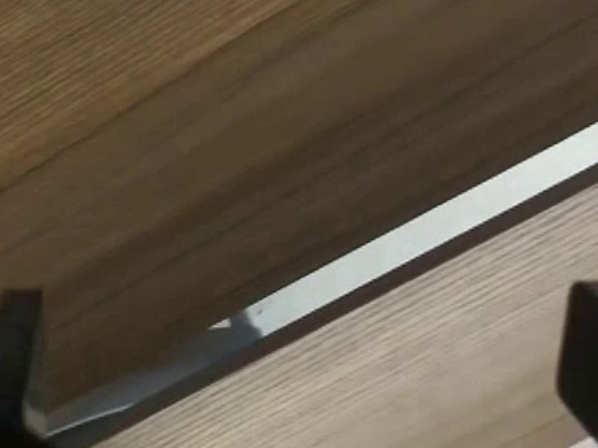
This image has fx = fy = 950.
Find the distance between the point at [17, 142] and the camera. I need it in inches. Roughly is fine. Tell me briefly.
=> The point at [17, 142] lies at roughly 21 in from the camera.
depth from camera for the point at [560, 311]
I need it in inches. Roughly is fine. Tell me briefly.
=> The point at [560, 311] appears at a camera distance of 20 in.
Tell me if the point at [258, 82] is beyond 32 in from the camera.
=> Nope
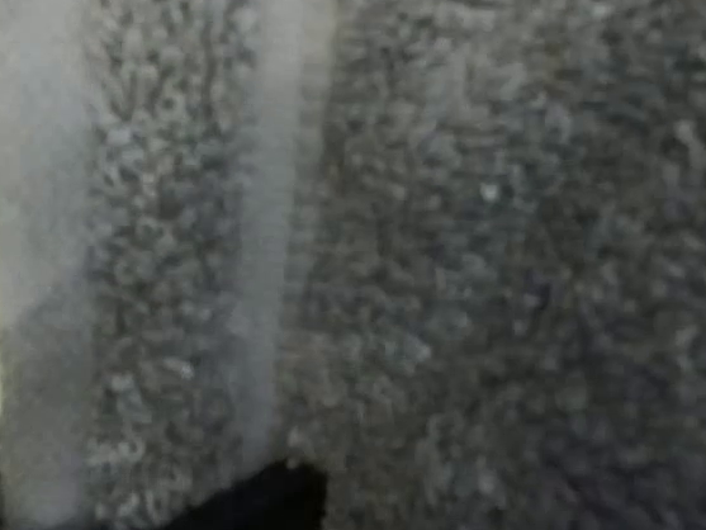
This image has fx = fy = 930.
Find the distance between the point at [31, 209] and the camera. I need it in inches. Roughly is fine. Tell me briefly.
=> The point at [31, 209] lies at roughly 5 in from the camera.
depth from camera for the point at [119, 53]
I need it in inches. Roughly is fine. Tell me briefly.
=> The point at [119, 53] appears at a camera distance of 4 in.
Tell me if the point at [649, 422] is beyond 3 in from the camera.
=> Yep
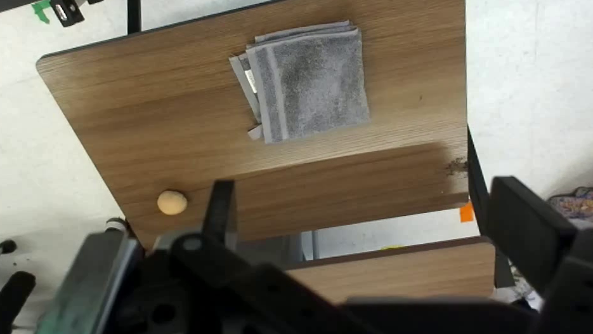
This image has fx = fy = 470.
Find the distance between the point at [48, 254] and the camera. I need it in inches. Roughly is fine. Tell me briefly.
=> The point at [48, 254] lies at roughly 78 in from the camera.
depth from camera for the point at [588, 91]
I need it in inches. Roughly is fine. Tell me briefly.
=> The point at [588, 91] appears at a camera distance of 58 in.
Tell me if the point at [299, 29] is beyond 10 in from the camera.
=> Yep
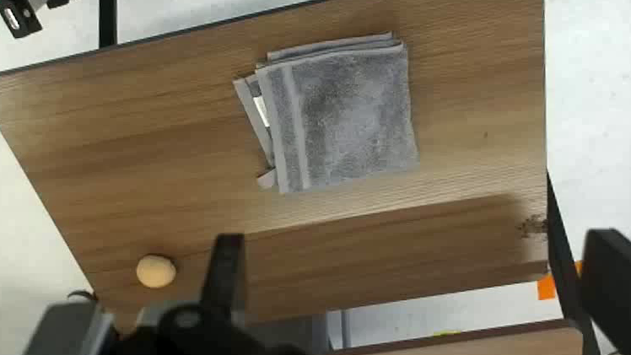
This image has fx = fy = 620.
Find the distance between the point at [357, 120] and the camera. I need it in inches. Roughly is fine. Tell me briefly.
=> The point at [357, 120] lies at roughly 27 in from the camera.
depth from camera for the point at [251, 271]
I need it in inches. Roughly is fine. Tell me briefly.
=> The point at [251, 271] appears at a camera distance of 33 in.
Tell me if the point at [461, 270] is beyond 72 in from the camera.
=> Nope
